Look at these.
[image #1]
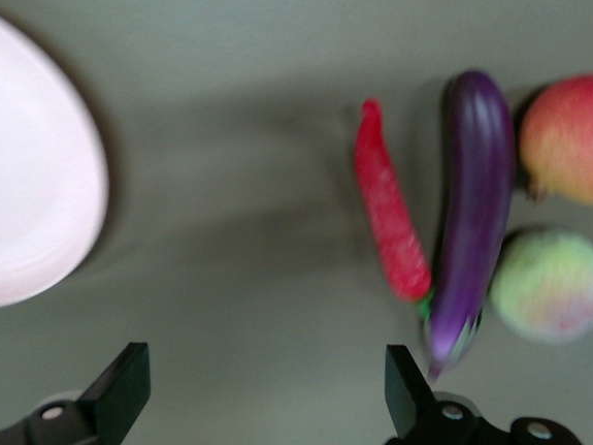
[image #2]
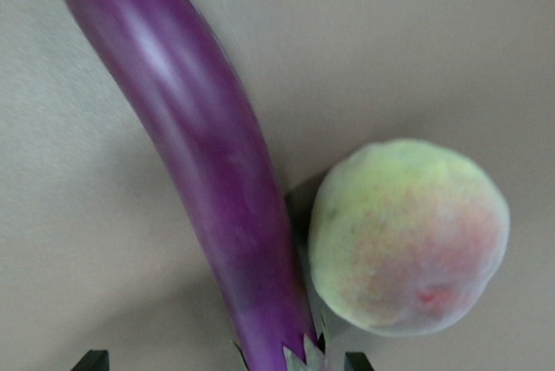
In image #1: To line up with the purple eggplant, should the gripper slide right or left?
Right.
